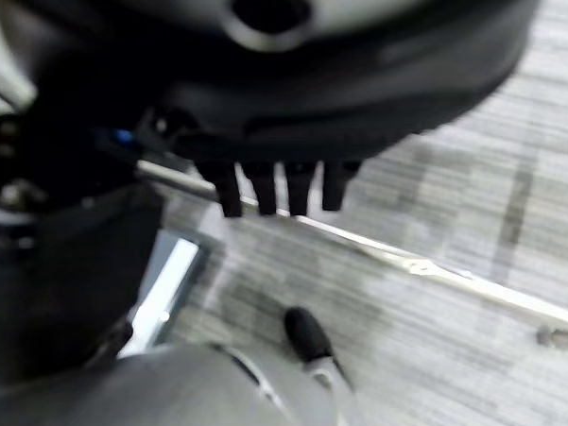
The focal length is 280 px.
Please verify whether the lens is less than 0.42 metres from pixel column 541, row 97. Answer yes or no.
no

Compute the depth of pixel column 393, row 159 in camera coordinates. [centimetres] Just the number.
60.6

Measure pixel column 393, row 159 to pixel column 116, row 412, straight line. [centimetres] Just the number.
62.3

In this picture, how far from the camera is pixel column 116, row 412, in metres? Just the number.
0.073

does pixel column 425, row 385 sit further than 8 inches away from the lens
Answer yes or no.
yes

